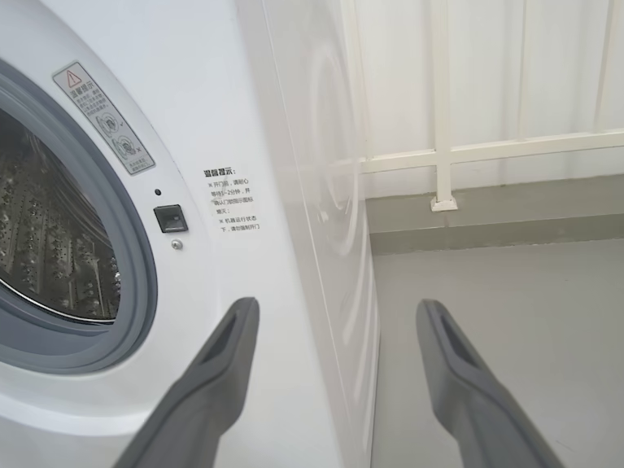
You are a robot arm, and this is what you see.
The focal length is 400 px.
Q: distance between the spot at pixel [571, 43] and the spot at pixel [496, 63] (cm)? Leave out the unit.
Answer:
17.7
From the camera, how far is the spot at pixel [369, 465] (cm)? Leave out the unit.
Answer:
57.0
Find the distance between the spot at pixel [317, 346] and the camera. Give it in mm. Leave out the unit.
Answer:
332
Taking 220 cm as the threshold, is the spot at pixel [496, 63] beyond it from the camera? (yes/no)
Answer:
No
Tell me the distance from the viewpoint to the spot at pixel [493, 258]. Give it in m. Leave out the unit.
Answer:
1.038
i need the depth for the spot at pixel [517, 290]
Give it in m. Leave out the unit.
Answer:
0.898
